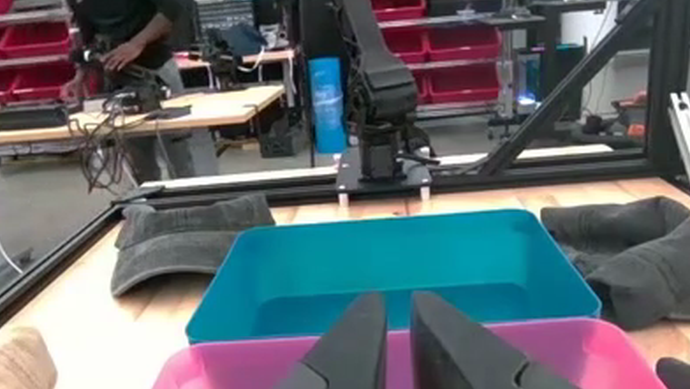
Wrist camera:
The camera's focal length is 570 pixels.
> Please estimate how far the surface at <338, 349> lies from the pink tray near <608, 384>. No need to be exact.
Approximately 303 mm.
> Range to the pink tray near <608, 384>? No need to be exact.
Approximately 324 mm.
> Compare the depth of the surface at <618, 275> and the surface at <23, 62>; which is closer to the camera?
The surface at <618, 275>.
> If you measured straight from the surface at <118, 139> to the surface at <447, 185> with a ruler, what would you get? No need to be exact.
Approximately 1715 mm.
> depth check: the surface at <447, 185> beyond the surface at <338, 349>? Write 1 for yes and 0 for no.
1
> How far is it from the surface at <507, 242> over to the surface at <618, 275>? No need to be exact.
Approximately 113 mm.
> Is it the case that the surface at <118, 139> lies farther from the camera than the surface at <555, 94>? Write 1 for yes and 0 for no.
1
> Tell me the distance from the camera to the surface at <507, 242>. No need to be exact.
Approximately 525 mm.
